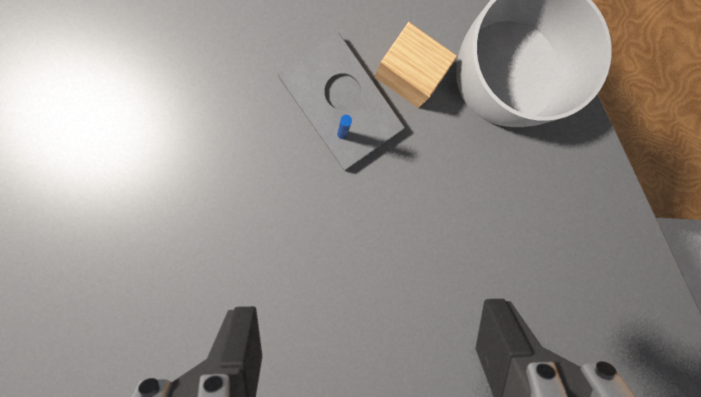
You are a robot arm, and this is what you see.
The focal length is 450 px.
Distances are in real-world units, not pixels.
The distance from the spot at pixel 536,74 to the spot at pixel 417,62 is 99 millimeters.
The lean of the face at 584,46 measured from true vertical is 3°.
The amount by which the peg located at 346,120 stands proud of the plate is 53 millimeters.
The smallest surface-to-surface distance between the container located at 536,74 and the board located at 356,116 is 47 millimeters.
